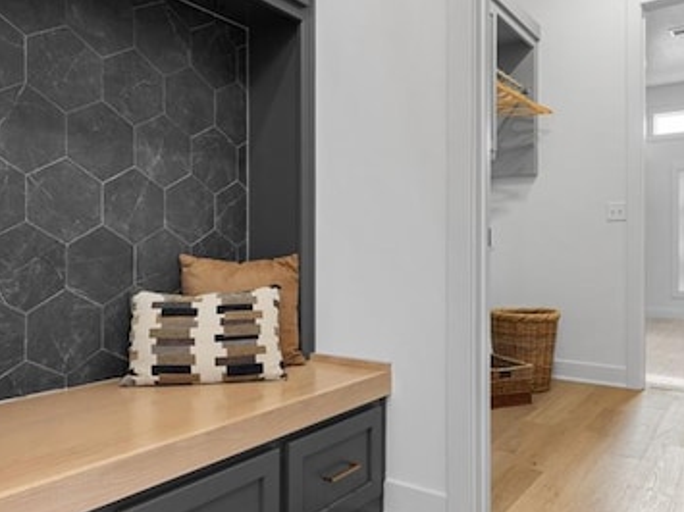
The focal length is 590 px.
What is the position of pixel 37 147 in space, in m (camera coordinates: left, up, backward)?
(0.85, 0.31, -1.68)

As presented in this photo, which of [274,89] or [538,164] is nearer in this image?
[274,89]

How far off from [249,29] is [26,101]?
0.91 meters

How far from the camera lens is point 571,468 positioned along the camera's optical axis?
227 centimetres

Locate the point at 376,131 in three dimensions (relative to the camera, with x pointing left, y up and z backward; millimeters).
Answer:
(-116, 409, -1929)

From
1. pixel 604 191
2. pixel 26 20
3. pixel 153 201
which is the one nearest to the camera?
pixel 26 20

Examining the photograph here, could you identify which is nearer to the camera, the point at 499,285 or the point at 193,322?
the point at 193,322

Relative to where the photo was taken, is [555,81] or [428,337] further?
[555,81]

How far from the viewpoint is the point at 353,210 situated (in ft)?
6.53

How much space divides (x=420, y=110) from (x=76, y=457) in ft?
4.31

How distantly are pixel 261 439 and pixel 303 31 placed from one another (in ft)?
4.55

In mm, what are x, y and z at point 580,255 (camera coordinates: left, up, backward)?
(-1505, 8, -3656)

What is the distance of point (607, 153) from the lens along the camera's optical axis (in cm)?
354

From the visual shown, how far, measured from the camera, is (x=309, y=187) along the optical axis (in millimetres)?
2099

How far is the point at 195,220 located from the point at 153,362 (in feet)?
1.90

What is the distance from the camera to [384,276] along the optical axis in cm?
191

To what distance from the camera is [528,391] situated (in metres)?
3.18

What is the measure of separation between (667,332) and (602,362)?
9.74 ft

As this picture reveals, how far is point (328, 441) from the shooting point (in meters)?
1.66

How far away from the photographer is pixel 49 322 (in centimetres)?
171

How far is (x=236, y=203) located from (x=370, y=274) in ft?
2.10

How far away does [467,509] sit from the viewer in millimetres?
1720

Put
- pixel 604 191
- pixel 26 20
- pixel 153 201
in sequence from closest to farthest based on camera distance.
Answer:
pixel 26 20 < pixel 153 201 < pixel 604 191
